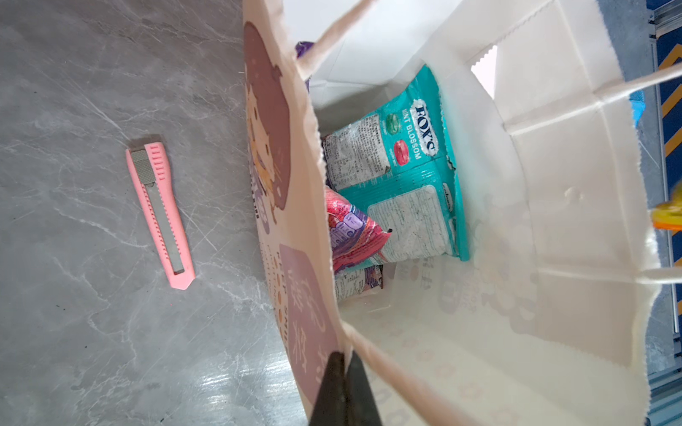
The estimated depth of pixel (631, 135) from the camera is 5 inches.
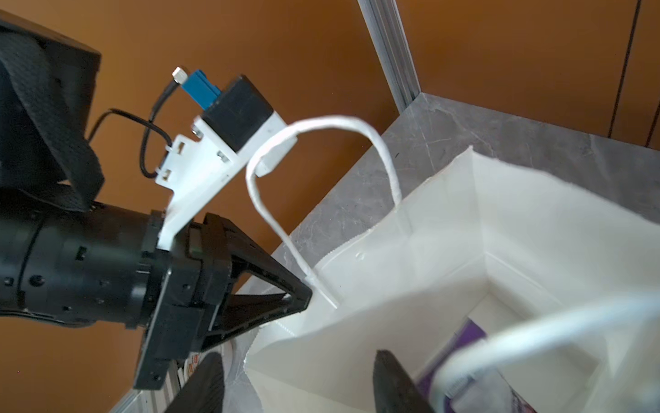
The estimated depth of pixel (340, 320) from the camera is 10 inches.
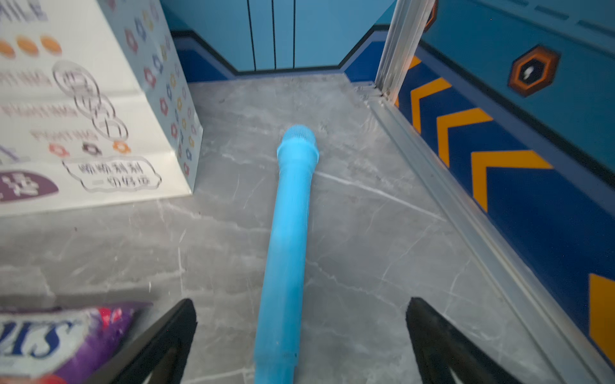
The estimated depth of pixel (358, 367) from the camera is 6 inches.
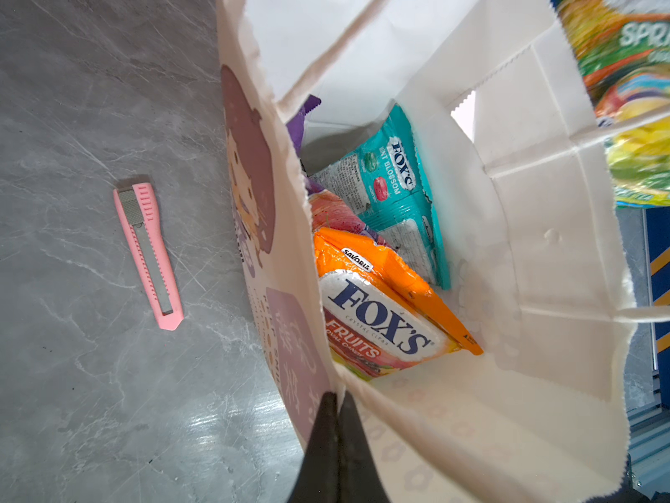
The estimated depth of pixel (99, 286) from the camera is 11 inches.
